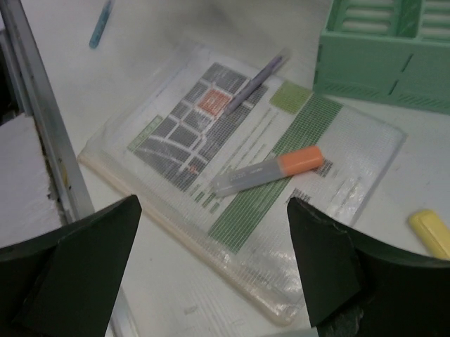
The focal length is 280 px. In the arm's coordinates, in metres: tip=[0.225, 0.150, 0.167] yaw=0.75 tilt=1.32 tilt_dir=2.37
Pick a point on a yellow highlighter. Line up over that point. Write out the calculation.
Yellow highlighter: pixel (425, 222)
Spot straight below the gripper: (244, 247)
Error right in the image ≈ 0.166 m
Error up in the image ≈ 0.016 m
Image right, in the arm's axes = (cos(yaw), sin(yaw)) = (cos(0.75), sin(0.75)) = (0.732, 0.682)
Image up, in the arm's axes = (-sin(yaw), cos(yaw)) = (-0.682, 0.732)
Move = error right · image right + error up · image up = 0.166 · (0.732, 0.682) + 0.016 · (-0.682, 0.732) = (0.111, 0.125) m
New position = tip + move = (0.225, 0.150) + (0.111, 0.125) = (0.336, 0.275) m
Distance to move = √(0.111² + 0.125²) = 0.167 m
Lined up before the move (within 0.02 m)? 0.167 ≥ 0.02, so no
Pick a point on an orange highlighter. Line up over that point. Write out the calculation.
Orange highlighter: pixel (294, 163)
Spot straight below the gripper: (244, 247)
Error right in the image ≈ 0.055 m
Error up in the image ≈ 0.081 m
Image right, in the arm's axes = (cos(yaw), sin(yaw)) = (cos(0.75), sin(0.75)) = (0.732, 0.682)
Image up, in the arm's axes = (-sin(yaw), cos(yaw)) = (-0.682, 0.732)
Move = error right · image right + error up · image up = 0.055 · (0.732, 0.682) + 0.081 · (-0.682, 0.732) = (-0.015, 0.097) m
New position = tip + move = (0.225, 0.150) + (-0.015, 0.097) = (0.210, 0.247) m
Distance to move = √((-0.015)² + 0.097²) = 0.098 m
Lined up before the move (within 0.02 m)? 0.098 ≥ 0.02, so no
